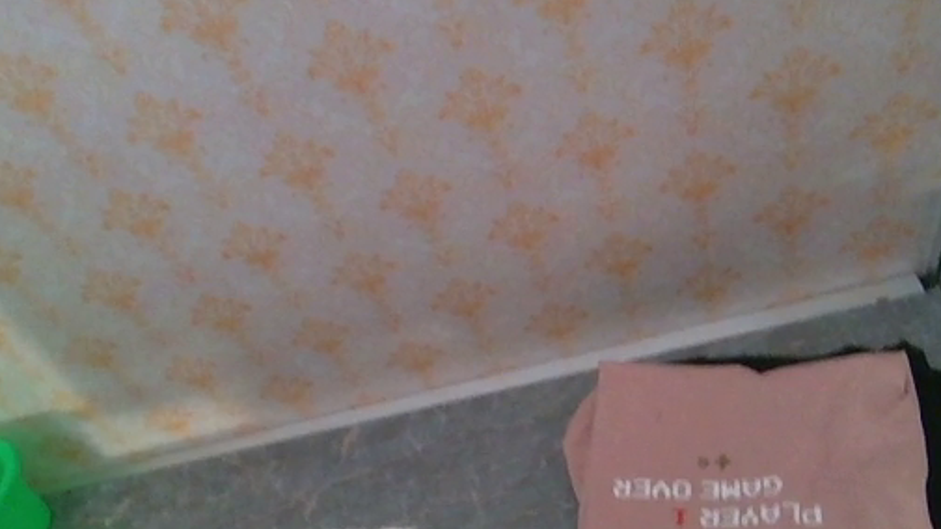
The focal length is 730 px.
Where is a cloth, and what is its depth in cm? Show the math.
Pixel: (755, 503)
Endpoints: (581, 514), (925, 500)
Size in the image = √((925 - 581)² + (514 - 500)²) = 344 px
Real size ≈ 22.1 cm
Depth = focal length · real size / size in the image = 730 · 22.1 / 344 = 46.9 cm
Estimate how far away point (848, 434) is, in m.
0.492
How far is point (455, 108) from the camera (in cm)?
51.3
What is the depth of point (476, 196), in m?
0.572
